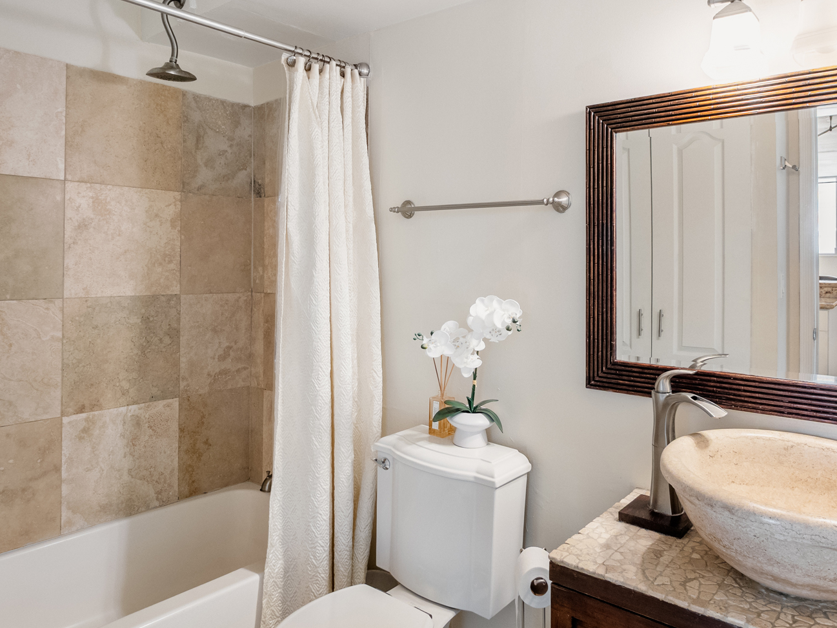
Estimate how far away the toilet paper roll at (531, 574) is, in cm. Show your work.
Edge pixels: (533, 547), (533, 607)
Actual size ≈ 15.9 cm
Size in pixels = 607 - 547 = 60 px
Focal length ≈ 580 px
Distance from the camera = focal length × actual size / size in pixels = 580 × 15.9 / 60 = 153.7 cm
